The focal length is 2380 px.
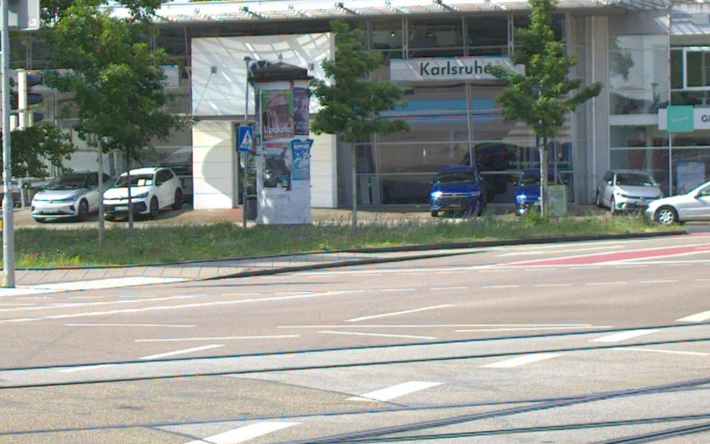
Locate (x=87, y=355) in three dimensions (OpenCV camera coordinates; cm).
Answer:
(-231, 115, 2051)

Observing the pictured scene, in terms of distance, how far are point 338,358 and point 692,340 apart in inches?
140

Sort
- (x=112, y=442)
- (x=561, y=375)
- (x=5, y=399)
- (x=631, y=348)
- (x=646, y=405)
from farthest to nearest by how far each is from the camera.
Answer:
(x=631, y=348) → (x=561, y=375) → (x=5, y=399) → (x=646, y=405) → (x=112, y=442)

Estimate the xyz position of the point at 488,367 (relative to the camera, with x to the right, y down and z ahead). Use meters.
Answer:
(1.05, 1.14, 18.81)

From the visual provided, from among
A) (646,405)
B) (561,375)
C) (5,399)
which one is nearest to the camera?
(646,405)

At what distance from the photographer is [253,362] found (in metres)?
19.8

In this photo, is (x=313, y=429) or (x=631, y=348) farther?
(x=631, y=348)

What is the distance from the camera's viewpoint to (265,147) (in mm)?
70344

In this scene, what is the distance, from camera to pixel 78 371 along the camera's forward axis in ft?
62.3

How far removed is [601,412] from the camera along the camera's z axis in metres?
15.2

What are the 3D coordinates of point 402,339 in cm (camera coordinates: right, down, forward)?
(43, 108, 2208)

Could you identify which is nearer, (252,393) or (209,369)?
(252,393)

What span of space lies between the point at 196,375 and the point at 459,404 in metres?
3.13

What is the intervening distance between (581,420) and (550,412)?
0.47 metres

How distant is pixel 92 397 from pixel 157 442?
296 centimetres

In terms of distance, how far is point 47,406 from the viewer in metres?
16.0

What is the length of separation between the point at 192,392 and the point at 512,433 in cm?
347

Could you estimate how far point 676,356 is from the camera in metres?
19.7

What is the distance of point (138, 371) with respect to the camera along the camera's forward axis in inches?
747

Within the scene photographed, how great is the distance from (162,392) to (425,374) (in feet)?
7.03

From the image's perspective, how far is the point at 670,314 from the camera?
2541 centimetres

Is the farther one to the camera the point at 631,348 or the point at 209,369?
the point at 631,348

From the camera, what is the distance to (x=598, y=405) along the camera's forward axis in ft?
50.9
